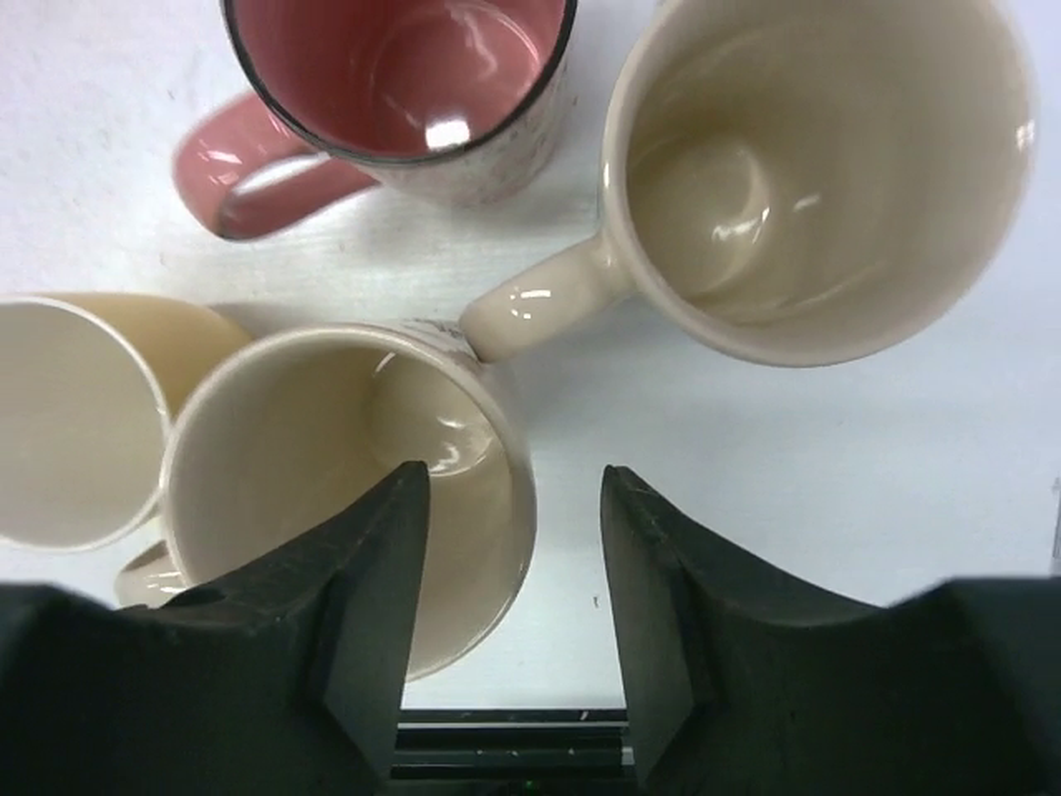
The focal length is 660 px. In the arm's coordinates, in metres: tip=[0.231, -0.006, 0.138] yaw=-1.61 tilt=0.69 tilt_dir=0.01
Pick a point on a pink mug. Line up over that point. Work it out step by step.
Pink mug: at (428, 98)
Going straight down, the gripper lands at: (515, 471)
Offset right in the image: about -0.042 m
Offset up in the image: about 0.116 m
Image right, in the arm's axes = (cos(yaw), sin(yaw)) = (cos(-1.61), sin(-1.61)) = (-0.039, -0.999)
Image up, in the arm's axes = (-sin(yaw), cos(yaw)) = (0.999, -0.039)
Move = offset right * image right + offset up * image up = -0.042 * (-0.039, -0.999) + 0.116 * (0.999, -0.039) = (0.118, 0.037) m
Target = tip + move = (0.231, -0.006) + (0.118, 0.037) = (0.349, 0.031) m
Distance to move = sqrt(0.118^2 + 0.037^2) = 0.124 m
Already lined up (within 0.02 m)? 0.124 >= 0.02, so no
